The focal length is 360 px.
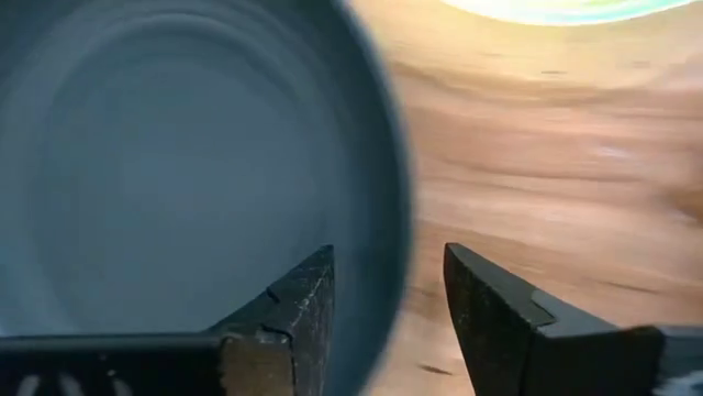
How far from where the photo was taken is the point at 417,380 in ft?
0.426

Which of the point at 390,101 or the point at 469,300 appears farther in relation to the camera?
the point at 390,101

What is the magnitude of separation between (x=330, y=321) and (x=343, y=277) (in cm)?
4.1

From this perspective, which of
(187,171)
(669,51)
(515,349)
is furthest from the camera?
(187,171)

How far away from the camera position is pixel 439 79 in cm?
12.5

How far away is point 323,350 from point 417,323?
0.179ft

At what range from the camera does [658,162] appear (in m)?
0.110

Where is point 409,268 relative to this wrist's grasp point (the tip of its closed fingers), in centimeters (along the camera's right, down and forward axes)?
(0.7, 0.7, 2.0)

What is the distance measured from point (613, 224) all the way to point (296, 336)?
10.8 cm

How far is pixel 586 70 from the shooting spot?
11.6cm

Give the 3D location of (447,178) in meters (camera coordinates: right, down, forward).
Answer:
(0.031, -0.007, 0.126)

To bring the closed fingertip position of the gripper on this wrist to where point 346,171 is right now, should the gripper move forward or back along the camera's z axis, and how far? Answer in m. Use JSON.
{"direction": "forward", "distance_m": 0.024}

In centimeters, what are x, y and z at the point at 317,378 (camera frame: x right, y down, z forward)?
(-0.9, 4.1, 8.1)

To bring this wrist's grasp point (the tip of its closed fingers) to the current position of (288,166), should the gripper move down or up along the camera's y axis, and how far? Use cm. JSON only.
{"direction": "up", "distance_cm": 3.1}

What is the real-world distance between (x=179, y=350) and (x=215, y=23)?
0.443 feet

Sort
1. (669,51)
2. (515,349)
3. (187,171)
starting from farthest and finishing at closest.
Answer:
(187,171) → (669,51) → (515,349)

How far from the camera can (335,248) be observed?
0.436 ft

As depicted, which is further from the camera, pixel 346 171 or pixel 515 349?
pixel 346 171

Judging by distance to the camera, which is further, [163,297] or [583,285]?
[163,297]

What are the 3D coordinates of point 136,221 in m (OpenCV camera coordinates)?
(-0.092, 0.009, 0.146)

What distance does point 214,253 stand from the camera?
0.141 m

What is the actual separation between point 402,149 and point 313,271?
62mm

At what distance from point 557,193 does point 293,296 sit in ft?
0.312

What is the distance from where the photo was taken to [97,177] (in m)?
0.148

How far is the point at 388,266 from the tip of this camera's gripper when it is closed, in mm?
22

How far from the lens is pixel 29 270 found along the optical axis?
14.9cm

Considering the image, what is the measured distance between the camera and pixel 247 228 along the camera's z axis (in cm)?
13.8
